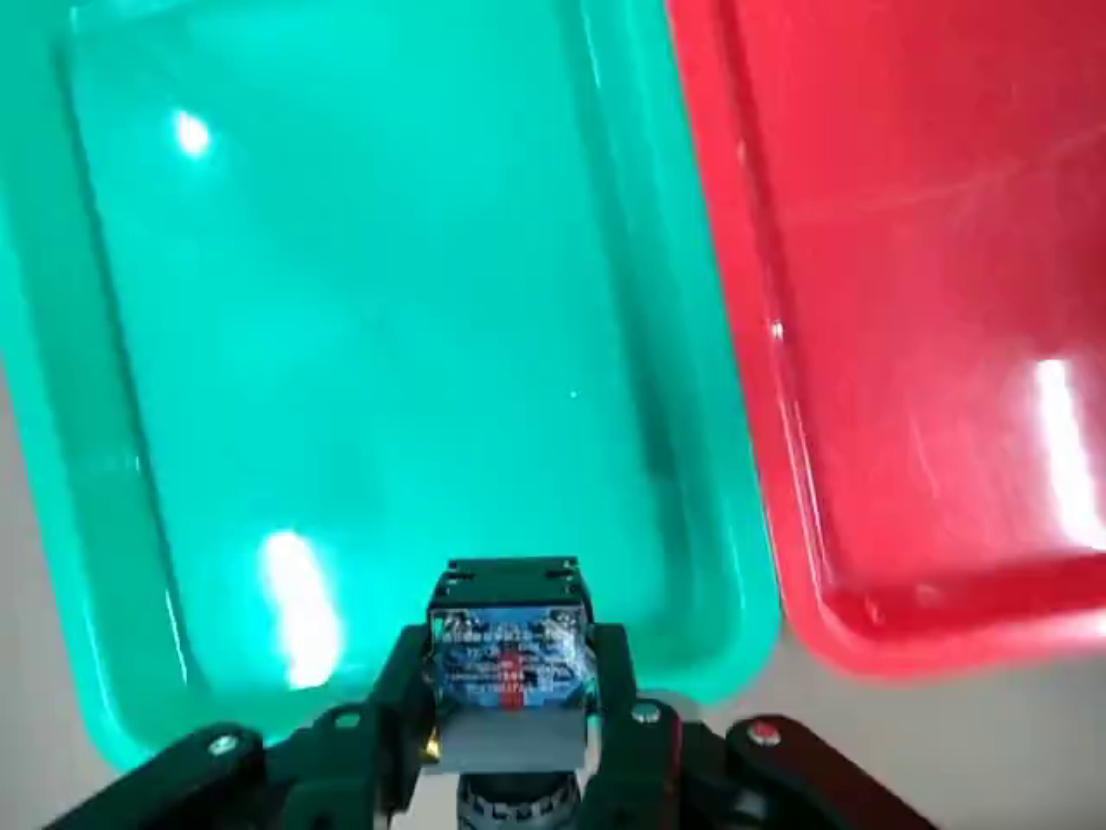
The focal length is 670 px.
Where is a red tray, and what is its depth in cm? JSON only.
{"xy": [904, 151], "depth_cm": 25.4}
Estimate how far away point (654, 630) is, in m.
0.262
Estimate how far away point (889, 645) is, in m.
0.235
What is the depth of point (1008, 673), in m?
0.259
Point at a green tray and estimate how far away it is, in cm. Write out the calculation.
Pixel: (363, 312)
Opposite edges: (12, 389), (723, 310)
Size in pixels = √((723 − 12)² + (389 − 310)²) = 715 px
Actual size ≈ 26.8 cm
Distance from the camera = focal length × actual size / size in pixels = 670 × 26.8 / 715 = 25.1 cm
